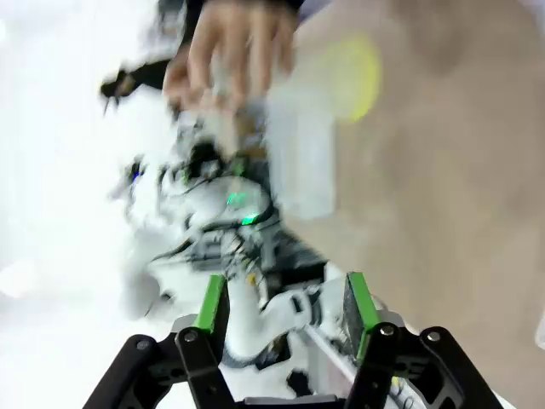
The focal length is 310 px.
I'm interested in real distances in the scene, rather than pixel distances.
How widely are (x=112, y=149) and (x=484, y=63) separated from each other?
478.9 cm

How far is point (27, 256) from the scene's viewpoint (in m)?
3.92

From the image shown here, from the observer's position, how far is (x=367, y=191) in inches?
21.39

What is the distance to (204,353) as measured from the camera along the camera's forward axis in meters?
0.09

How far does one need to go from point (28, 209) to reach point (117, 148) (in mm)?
1873

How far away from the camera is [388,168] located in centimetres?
47.7

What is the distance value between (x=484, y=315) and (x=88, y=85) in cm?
507.2

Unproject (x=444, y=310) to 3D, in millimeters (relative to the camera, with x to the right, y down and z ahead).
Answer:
(246, 149, 383)

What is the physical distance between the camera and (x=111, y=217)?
437.9 cm

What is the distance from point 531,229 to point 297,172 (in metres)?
0.62

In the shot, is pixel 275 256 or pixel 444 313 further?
pixel 275 256

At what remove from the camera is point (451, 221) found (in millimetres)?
362

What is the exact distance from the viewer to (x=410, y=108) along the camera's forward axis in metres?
0.40

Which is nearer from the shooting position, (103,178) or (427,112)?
(427,112)

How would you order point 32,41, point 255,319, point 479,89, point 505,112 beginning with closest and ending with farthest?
point 505,112 → point 479,89 → point 255,319 → point 32,41

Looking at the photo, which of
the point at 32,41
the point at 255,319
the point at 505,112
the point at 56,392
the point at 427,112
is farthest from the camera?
the point at 32,41

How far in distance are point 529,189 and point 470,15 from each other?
21.2 cm

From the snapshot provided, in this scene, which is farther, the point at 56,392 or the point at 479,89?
the point at 56,392

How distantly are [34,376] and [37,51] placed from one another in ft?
15.21

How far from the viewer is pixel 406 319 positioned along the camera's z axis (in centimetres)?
47.0

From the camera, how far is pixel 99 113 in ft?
13.03

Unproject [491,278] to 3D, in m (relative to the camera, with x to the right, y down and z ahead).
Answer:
(0.264, 0.085, 0.302)

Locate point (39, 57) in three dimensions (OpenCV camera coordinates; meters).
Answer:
(-3.679, -2.361, 3.367)
